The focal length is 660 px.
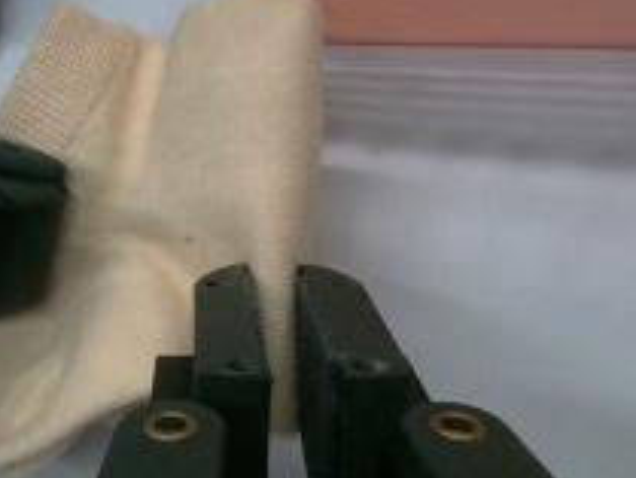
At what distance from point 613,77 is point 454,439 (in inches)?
4.50

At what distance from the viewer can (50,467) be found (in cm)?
11.7

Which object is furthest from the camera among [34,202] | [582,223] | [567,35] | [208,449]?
[567,35]

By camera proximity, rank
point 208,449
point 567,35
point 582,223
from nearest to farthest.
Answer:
point 208,449 → point 582,223 → point 567,35

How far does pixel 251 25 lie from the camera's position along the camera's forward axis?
0.109 m

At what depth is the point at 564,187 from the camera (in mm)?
143

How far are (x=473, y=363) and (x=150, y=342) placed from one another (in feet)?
0.195

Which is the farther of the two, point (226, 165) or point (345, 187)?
point (345, 187)

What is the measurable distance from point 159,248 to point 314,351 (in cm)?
3.8

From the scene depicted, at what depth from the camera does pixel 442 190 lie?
0.148m

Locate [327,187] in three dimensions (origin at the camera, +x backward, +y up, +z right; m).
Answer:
(-0.155, 0.012, 0.002)

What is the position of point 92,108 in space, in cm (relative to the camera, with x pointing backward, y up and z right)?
(-11.6, 2.4, -4.1)

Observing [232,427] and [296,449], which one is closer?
[232,427]

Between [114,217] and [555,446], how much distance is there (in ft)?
0.273

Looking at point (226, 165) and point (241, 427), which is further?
point (226, 165)

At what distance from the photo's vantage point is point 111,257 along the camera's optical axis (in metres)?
0.108

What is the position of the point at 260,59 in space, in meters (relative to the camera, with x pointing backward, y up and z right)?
(-0.105, 0.028, -0.009)

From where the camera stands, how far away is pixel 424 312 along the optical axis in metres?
0.132

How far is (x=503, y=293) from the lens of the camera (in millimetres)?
131

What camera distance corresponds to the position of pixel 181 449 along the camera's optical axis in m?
0.063

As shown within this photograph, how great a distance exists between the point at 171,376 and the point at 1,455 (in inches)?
1.91

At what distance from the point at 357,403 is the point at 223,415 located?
15 mm

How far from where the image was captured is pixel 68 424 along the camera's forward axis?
100 mm
